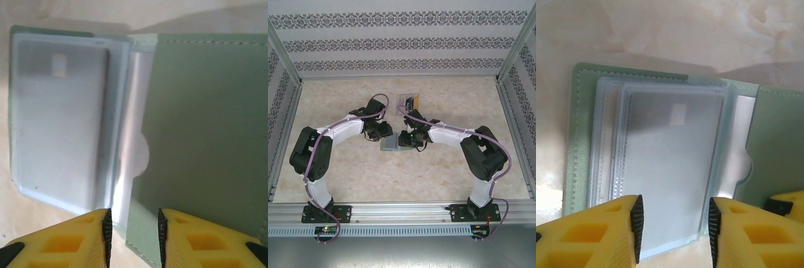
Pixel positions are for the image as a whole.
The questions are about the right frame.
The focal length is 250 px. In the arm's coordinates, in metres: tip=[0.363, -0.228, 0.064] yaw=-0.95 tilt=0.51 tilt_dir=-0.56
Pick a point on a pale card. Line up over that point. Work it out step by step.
Pale card: pixel (675, 165)
Going straight down, the gripper lands at: (638, 163)
Offset right in the picture ≈ 0.021 m
Offset up in the picture ≈ -0.005 m
Picture right, in the arm's axes = (cos(yaw), sin(yaw)) = (cos(-0.95), sin(-0.95)) = (0.582, -0.813)
Picture up, in the arm's axes = (-sin(yaw), cos(yaw)) = (0.813, 0.582)
Move = offset right × picture right + offset up × picture up = 0.021 × (0.582, -0.813) + (-0.005) × (0.813, 0.582) = (0.008, -0.020) m
New position = tip + move = (0.363, -0.228) + (0.008, -0.020) = (0.371, -0.248) m
Distance to move = √(0.008² + (-0.020)²) = 0.022 m
Lined up to begin with (within 0.02 m)? 0.022 ≥ 0.02, so no
